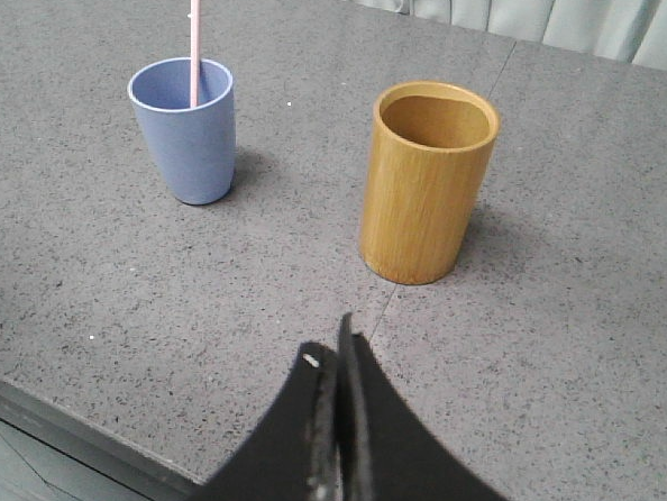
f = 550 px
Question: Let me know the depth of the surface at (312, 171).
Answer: ~20 inches

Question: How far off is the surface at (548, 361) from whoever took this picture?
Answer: ~15 inches

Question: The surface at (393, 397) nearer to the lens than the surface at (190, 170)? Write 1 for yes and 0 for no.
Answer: 1

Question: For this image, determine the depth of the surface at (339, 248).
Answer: ~18 inches

